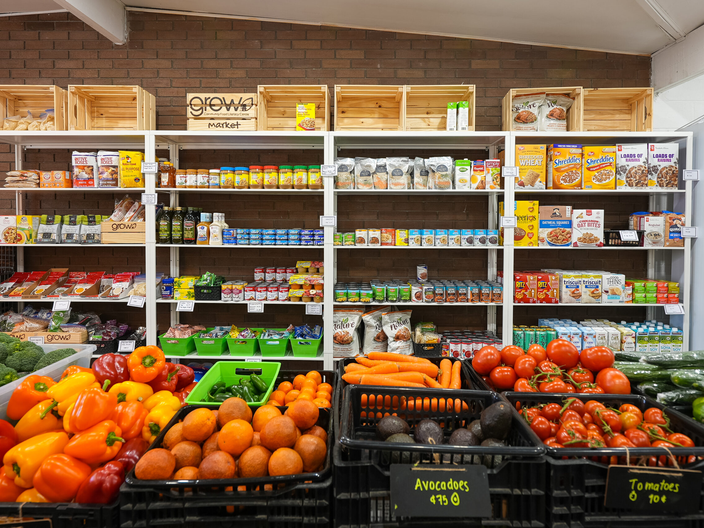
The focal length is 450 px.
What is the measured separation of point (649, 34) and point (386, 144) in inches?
93.8

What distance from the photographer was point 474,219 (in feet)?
13.9

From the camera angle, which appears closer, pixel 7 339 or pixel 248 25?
pixel 7 339

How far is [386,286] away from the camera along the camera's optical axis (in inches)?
148

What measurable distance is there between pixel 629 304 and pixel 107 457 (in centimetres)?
382

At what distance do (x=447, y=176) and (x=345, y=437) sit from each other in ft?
9.17

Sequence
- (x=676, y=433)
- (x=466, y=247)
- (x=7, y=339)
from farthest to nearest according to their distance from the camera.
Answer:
(x=466, y=247) > (x=7, y=339) > (x=676, y=433)

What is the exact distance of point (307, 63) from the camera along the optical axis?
422 cm

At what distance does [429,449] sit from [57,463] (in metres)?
1.03

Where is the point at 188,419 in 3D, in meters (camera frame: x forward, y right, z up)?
(1.34, -0.49, -0.47)

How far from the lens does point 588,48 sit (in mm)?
4201

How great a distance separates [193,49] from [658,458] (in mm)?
4557

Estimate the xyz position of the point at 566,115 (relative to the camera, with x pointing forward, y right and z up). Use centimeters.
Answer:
(382, 181, 126)

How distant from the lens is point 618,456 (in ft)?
4.02

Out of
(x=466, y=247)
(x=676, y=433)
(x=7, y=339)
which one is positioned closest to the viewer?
(x=676, y=433)

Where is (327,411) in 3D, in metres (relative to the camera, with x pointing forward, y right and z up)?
(1.55, -0.09, -0.51)

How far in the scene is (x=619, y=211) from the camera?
421cm

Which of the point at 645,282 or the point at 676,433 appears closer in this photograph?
the point at 676,433

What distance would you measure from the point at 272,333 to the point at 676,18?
13.3 feet

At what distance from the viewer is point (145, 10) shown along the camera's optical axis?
4.16 metres

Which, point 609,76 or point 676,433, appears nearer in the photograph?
point 676,433

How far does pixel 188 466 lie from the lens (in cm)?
125

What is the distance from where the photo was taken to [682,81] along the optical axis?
383cm
